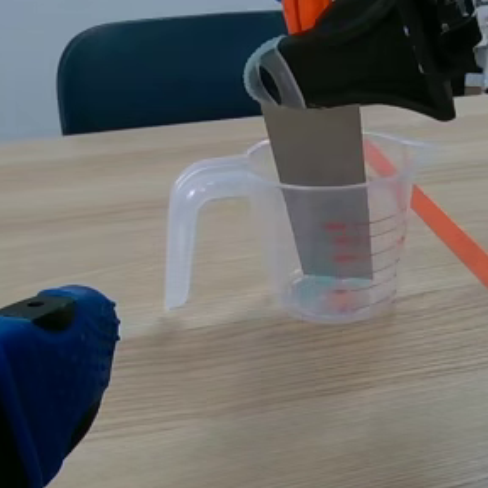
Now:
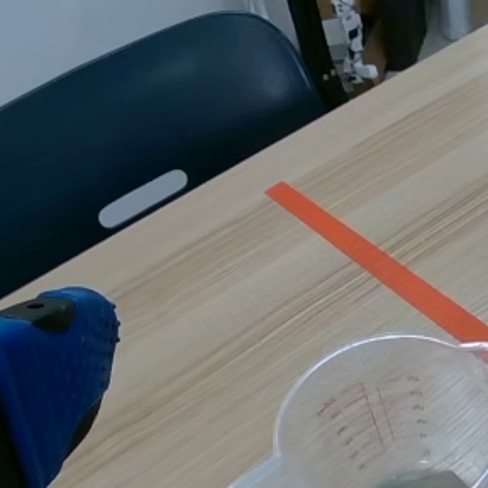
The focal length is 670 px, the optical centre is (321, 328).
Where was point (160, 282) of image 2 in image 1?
[225, 149]
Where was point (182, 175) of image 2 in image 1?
hidden
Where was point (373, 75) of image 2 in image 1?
out of view
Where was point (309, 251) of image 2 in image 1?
hidden
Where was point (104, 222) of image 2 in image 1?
hidden
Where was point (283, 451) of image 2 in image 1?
[249, 161]
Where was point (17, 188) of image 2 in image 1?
[151, 79]
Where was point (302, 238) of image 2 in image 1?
hidden
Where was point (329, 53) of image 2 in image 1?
hidden
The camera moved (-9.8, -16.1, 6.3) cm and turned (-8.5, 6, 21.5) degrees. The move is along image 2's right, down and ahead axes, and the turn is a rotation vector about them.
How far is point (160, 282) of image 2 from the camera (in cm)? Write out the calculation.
Match in image 1: (225, 149)
Lens distortion: small
With the camera's turn undone = (225, 149) rotated by (8.5, -6, -21.5) degrees = (64, 99)
Shift in y = 99 - 282 = -183 px
Pixels from centre = 99 - 328 = -229 px
Depth = (focal length · move down - pixels from centre · move ahead) / shift = (670 · (-16.1) - (-229) · 6.3) / (-183) = (-10787 - (-1442.7)) / (-183) = -9344.3 / (-183) = 51.1 cm
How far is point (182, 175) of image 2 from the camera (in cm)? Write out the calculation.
Match in image 1: hidden, so can't triangulate
Estimated depth ≈ 75.4 cm
